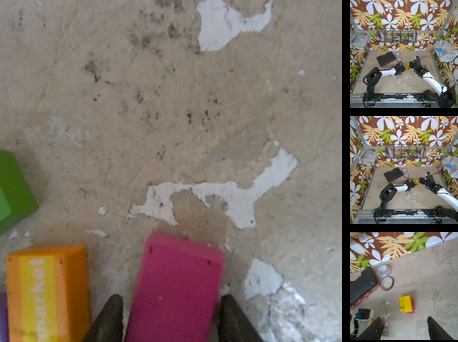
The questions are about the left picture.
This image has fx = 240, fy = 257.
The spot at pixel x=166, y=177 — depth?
4.1 inches
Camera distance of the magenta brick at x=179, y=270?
3.4 inches
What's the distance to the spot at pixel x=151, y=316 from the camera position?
3.4 inches
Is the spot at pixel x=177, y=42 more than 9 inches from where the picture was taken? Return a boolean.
false
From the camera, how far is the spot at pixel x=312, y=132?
3.7 inches
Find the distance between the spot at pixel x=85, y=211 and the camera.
4.3 inches
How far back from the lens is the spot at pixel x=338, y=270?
3.6 inches
